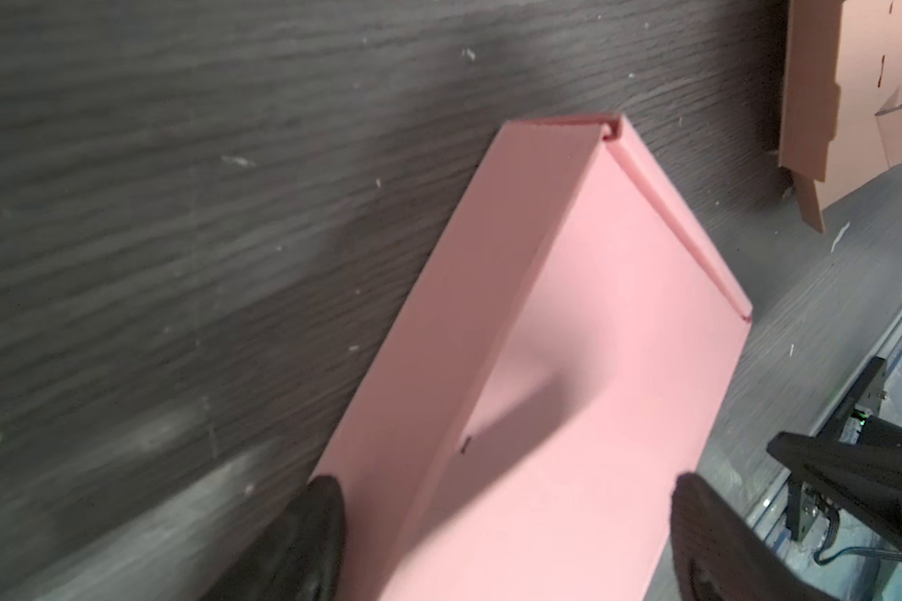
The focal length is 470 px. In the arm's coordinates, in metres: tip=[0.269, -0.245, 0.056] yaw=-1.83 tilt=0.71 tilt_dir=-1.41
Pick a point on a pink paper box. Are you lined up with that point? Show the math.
Pink paper box: at (529, 418)
Going straight down, the gripper lands at: (487, 498)
Gap right in the image ~ 0.011 m
Gap up in the image ~ 0.013 m
Image right, in the arm's axes = (cos(yaw), sin(yaw)) = (cos(-1.83), sin(-1.83)) = (-0.256, -0.967)
Image up, in the arm's axes = (-sin(yaw), cos(yaw)) = (0.967, -0.256)
Move = gap right * image right + gap up * image up = 0.011 * (-0.256, -0.967) + 0.013 * (0.967, -0.256) = (0.010, -0.014) m
Target = tip + move = (0.269, -0.245) + (0.010, -0.014) = (0.279, -0.259) m
Distance to move = sqrt(0.010**2 + (-0.014)**2) = 0.017 m
Lined up (within 0.02 m)? 0.017 < 0.02, so yes
